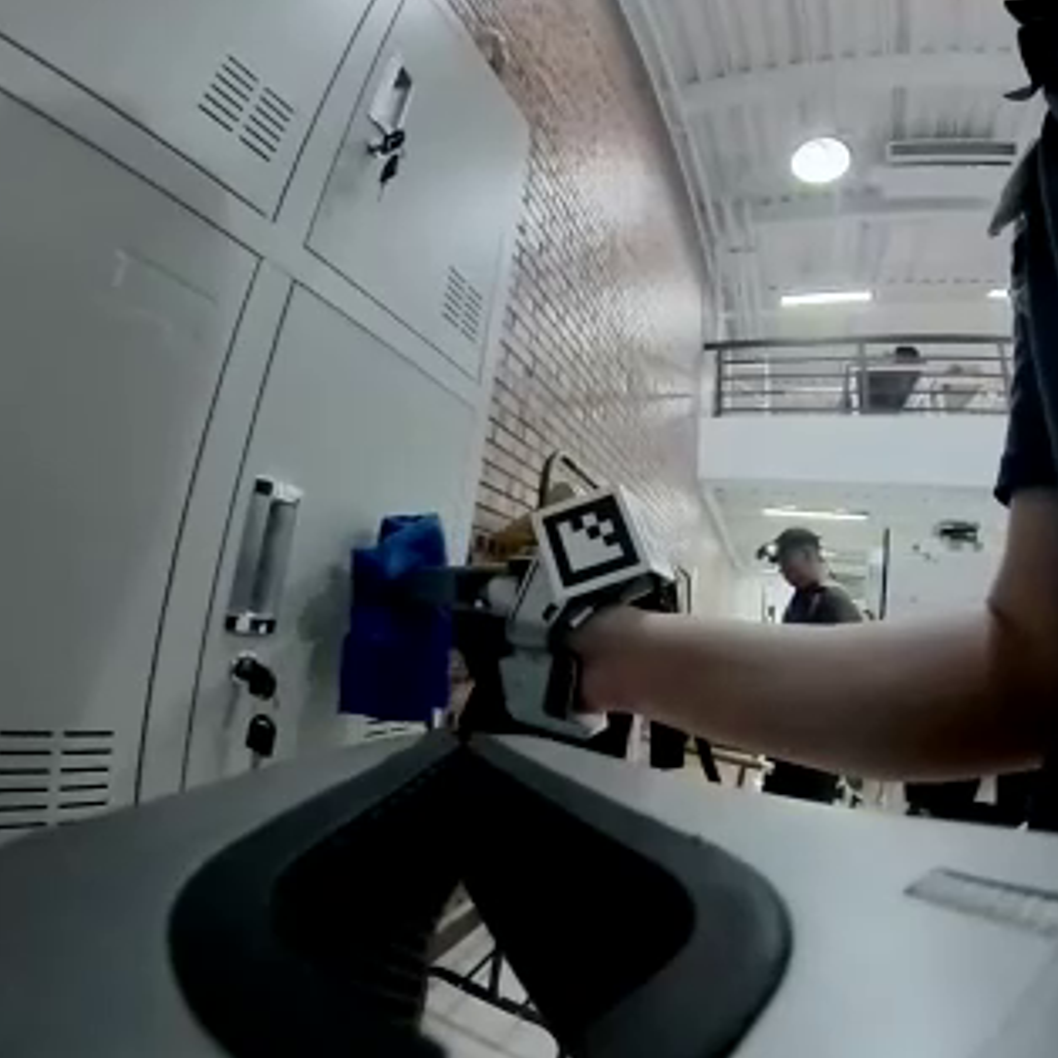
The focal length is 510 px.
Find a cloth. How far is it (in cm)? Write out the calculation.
Location: (392, 618)
Opposite edges: (347, 617), (448, 621)
Size in the image = √((448 − 347)² + (621 − 617)²) = 101 px
Physical size ≈ 7.9 cm
Depth = focal length × physical size ÷ size in the image = 510 × 7.9 ÷ 101 = 39.9 cm
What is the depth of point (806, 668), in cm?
27.0
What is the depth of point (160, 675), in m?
0.274
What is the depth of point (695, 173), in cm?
385.9
